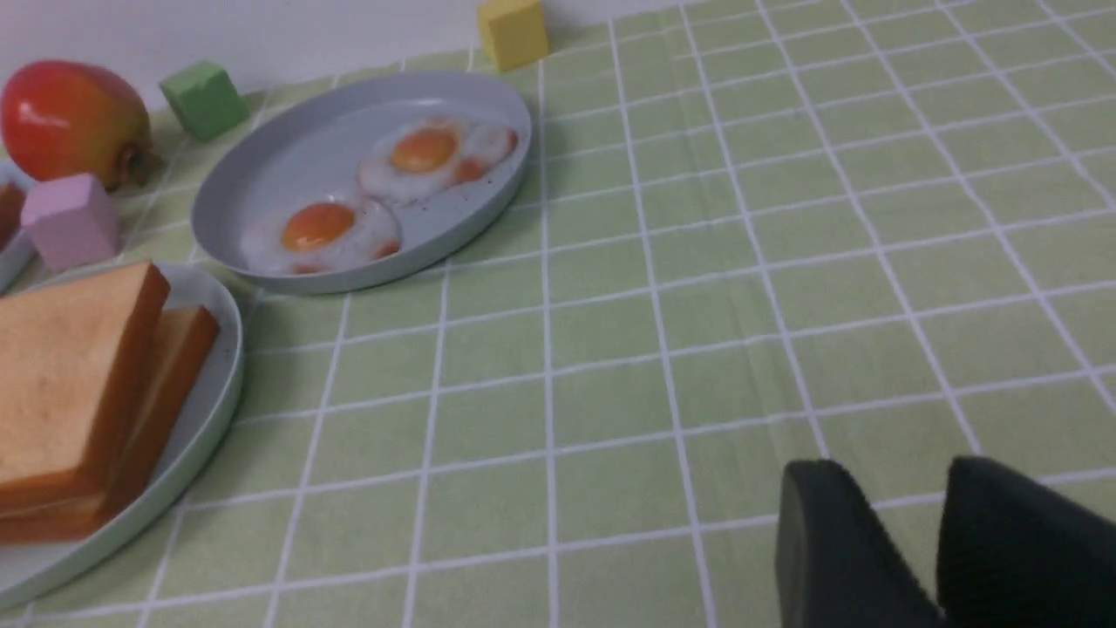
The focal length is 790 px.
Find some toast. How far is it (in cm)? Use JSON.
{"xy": [79, 324], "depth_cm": 32.6}
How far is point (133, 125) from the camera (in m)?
0.47
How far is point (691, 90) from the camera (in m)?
0.45
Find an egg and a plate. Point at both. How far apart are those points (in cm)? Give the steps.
Egg: pixel (439, 151), depth ≈ 43.7 cm
Plate: pixel (292, 162), depth ≈ 47.0 cm
Difference in the image plane ≈ 9.3 cm
Depth difference = 47.0 - 43.7 = 3.3 cm
Straight-line distance = sqrt(difference in the image plane^2 + depth difference^2) = sqrt(9.3^2 + 3.3^2) = 9.9 cm
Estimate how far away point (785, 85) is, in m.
0.43
